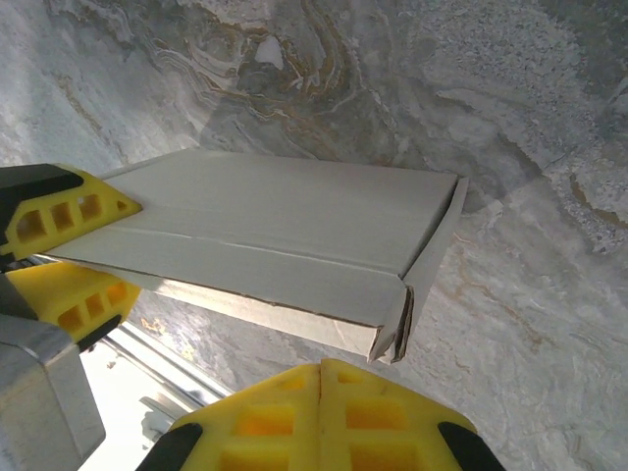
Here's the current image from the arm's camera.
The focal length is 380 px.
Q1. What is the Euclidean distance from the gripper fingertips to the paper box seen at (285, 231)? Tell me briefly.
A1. 70 mm, roughly.

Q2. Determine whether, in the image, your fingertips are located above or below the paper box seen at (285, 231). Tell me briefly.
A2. In the image, the fingertips are below the paper box seen at (285, 231).

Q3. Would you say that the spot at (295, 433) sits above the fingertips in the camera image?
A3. No.

